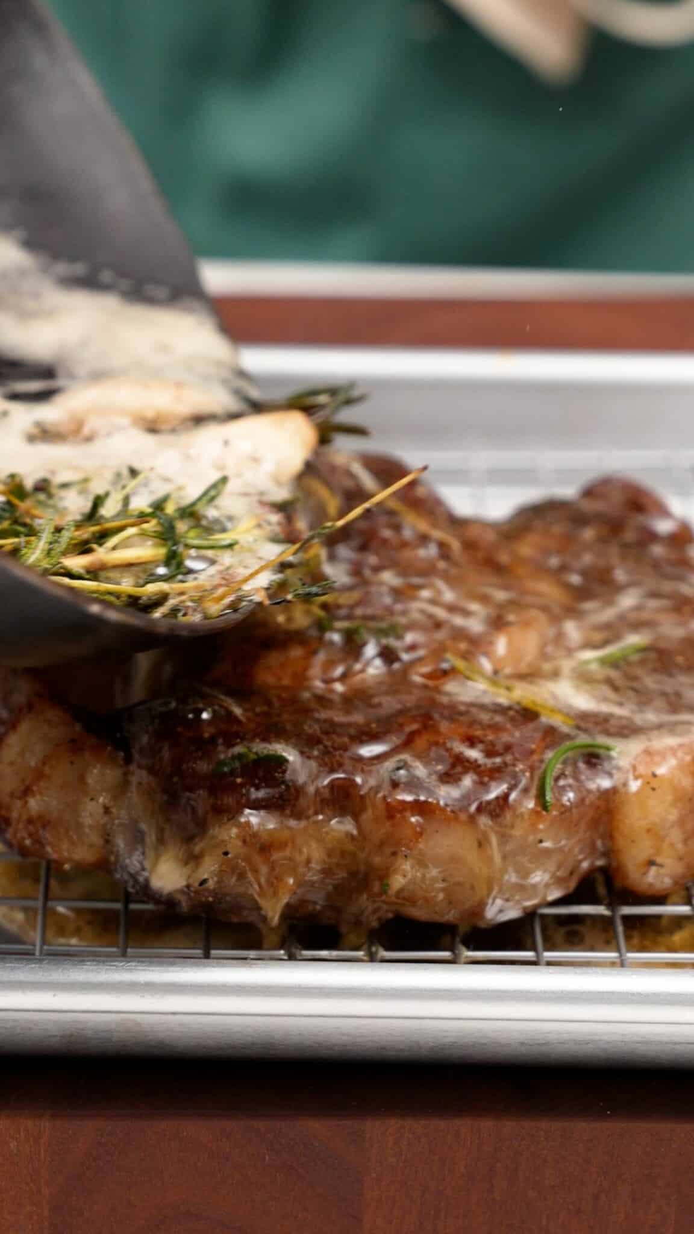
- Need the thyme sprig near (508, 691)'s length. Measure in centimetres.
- 3.7 cm.
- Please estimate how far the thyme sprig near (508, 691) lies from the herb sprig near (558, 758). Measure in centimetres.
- 3.0 cm.
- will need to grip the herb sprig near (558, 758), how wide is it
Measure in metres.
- 0.003 m.
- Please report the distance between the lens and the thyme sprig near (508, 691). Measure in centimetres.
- 51.6 cm.
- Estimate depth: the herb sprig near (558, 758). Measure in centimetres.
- 49.3 cm.
